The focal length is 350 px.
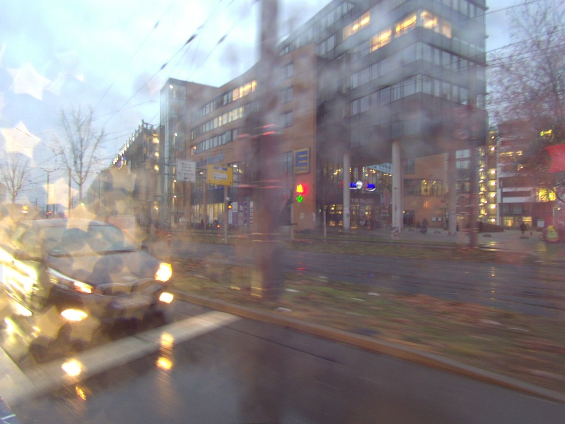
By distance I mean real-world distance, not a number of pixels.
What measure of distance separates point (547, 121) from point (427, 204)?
47.2 metres

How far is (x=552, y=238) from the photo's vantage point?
99.3ft

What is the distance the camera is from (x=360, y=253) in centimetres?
1738

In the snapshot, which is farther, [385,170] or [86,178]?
[385,170]

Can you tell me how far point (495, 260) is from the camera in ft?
48.6

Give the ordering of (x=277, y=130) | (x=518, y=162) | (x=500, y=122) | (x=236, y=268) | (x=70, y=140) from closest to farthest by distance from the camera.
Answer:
(x=277, y=130)
(x=236, y=268)
(x=70, y=140)
(x=500, y=122)
(x=518, y=162)

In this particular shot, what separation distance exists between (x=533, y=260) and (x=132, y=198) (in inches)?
1382

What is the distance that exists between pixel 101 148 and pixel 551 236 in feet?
111

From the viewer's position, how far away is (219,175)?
38.5 meters

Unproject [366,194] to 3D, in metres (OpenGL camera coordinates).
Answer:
(11.45, 2.25, -49.04)

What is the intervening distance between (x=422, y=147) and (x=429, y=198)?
106 feet

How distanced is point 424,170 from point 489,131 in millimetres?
43154

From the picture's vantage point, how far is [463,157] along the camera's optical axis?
27.2 meters

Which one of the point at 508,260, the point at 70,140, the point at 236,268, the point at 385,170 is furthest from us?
the point at 385,170

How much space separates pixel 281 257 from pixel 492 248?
1665cm

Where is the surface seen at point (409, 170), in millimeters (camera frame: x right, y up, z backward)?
(25686, 8133, -73764)

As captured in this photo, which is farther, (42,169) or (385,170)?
(385,170)

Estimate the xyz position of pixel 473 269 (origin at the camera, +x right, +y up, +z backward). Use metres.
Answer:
(6.47, -1.90, -12.47)

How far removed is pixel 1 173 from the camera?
20.7 metres

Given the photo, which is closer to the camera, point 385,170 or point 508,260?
point 508,260

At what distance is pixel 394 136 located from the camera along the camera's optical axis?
37273 mm

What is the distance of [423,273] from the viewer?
10954 millimetres

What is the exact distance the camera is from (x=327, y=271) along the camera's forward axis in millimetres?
11445
